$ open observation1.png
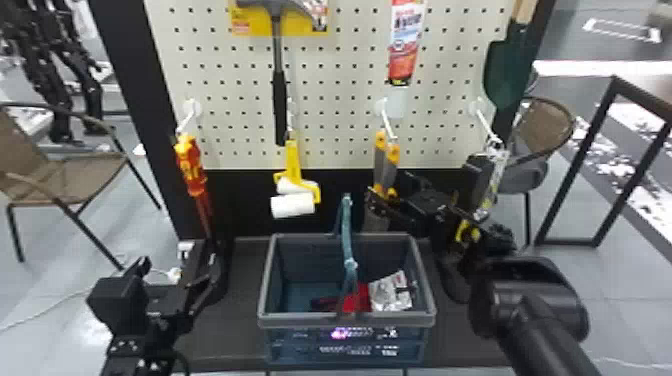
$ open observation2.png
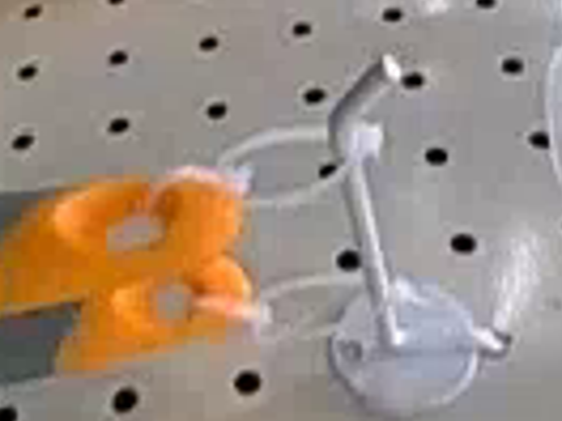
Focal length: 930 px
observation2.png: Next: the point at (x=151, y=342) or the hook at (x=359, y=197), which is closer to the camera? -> The hook at (x=359, y=197)
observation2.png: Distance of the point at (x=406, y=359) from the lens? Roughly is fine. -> 22 centimetres
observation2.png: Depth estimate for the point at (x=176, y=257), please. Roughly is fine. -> 15 centimetres
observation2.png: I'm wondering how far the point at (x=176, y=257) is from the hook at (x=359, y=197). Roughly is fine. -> 4 centimetres
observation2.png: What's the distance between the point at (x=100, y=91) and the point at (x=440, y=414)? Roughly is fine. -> 14 centimetres
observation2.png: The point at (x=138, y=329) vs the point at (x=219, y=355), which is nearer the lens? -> The point at (x=138, y=329)
